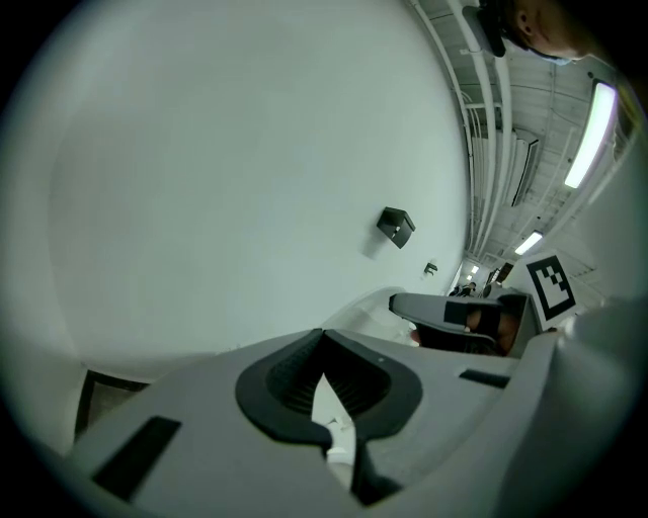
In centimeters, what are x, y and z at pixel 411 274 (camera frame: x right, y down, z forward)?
(74.4, 15.4, 117.9)

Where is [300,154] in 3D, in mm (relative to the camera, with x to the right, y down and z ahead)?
(-61, -272, 359)

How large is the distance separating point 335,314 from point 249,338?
1.355ft

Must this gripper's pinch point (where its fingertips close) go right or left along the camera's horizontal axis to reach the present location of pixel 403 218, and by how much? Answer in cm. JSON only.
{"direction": "right", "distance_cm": 32.2}

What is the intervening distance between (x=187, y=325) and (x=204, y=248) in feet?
0.839

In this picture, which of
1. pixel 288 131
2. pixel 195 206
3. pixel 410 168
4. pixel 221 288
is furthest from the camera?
pixel 410 168

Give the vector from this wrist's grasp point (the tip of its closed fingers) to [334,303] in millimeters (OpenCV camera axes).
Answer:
(45, 164, 582)

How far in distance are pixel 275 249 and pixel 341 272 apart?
0.311 metres

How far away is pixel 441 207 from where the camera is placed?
3.628 ft

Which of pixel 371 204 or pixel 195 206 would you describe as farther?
pixel 371 204

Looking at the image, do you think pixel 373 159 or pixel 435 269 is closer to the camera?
pixel 373 159

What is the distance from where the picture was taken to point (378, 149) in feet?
1.615

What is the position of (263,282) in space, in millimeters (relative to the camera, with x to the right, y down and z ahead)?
(-183, 81, 449)

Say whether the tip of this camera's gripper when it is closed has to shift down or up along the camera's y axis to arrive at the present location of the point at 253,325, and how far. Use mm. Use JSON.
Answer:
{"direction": "down", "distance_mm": 190}

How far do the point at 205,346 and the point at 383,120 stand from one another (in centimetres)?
104.9

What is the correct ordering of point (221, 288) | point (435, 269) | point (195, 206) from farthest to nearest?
point (435, 269)
point (221, 288)
point (195, 206)

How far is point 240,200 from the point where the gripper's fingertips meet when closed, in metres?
0.354

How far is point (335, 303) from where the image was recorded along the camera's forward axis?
69.8 centimetres

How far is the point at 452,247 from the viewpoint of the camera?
1972 mm

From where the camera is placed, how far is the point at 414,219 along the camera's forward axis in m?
0.851

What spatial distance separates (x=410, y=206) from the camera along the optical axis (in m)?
0.770

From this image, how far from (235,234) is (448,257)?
2711 mm

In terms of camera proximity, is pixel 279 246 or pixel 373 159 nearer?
pixel 279 246

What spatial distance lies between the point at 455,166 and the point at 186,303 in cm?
203.3

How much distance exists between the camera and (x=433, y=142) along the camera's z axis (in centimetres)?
70.0

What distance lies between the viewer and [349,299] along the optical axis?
29.92 inches

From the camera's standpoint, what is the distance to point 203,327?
37.7 cm
